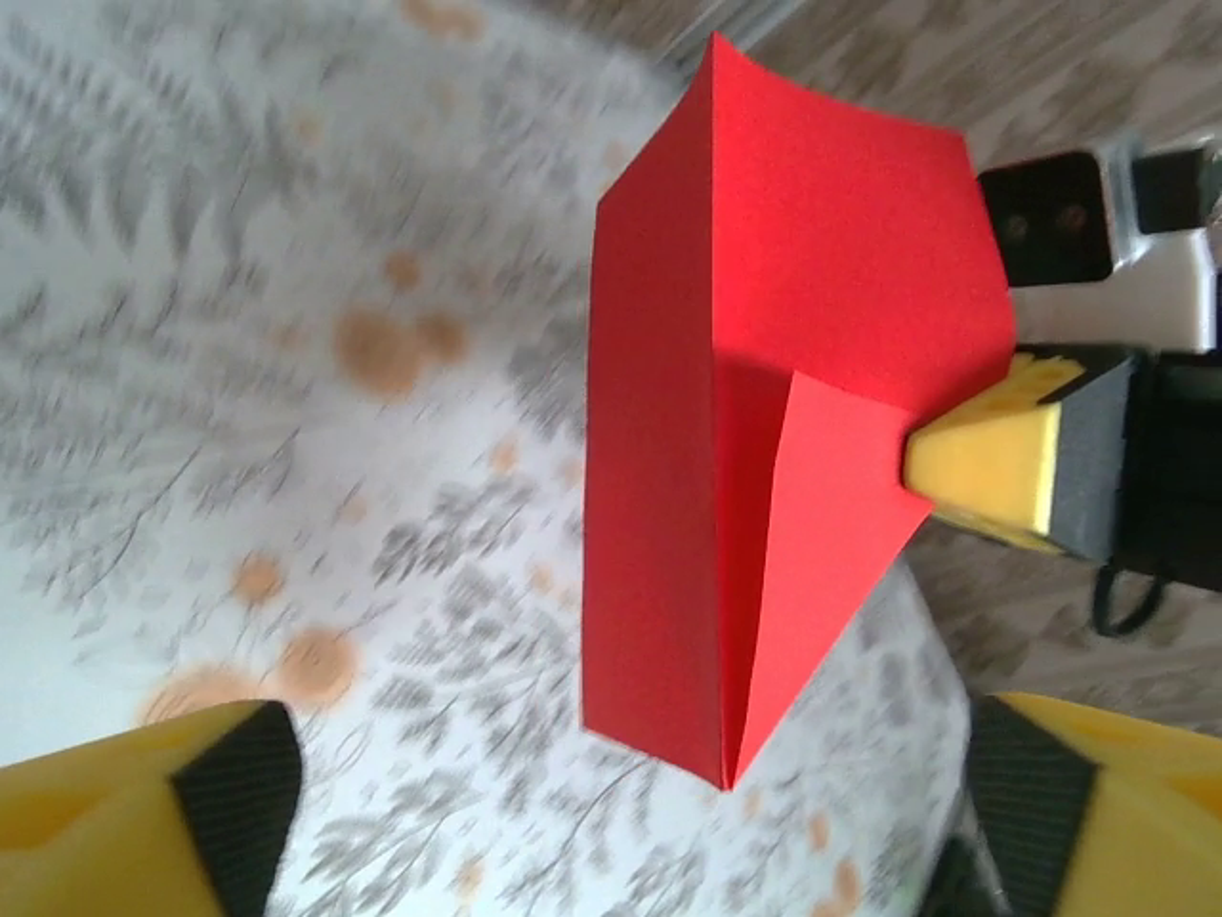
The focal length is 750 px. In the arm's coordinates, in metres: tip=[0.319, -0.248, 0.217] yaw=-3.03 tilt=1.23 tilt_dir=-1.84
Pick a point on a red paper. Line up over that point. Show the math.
Red paper: pixel (799, 295)
Spot straight below the gripper: (126, 871)
Offset right in the image ≈ 0.059 m
Offset up in the image ≈ 0.120 m
Image right, in the arm's axes = (cos(yaw), sin(yaw)) = (cos(-3.03), sin(-3.03)) = (-0.994, -0.111)
Image up, in the arm's axes = (-sin(yaw), cos(yaw)) = (0.111, -0.994)
Move = offset right × image right + offset up × image up = 0.059 × (-0.994, -0.111) + 0.120 × (0.111, -0.994) = (-0.045, -0.126) m
New position = tip + move = (0.319, -0.248) + (-0.045, -0.126) = (0.274, -0.374) m
Length of the move = √((-0.045)² + (-0.126)²) = 0.134 m
Lined up to begin with (within 0.02 m)? 0.134 ≥ 0.02, so no
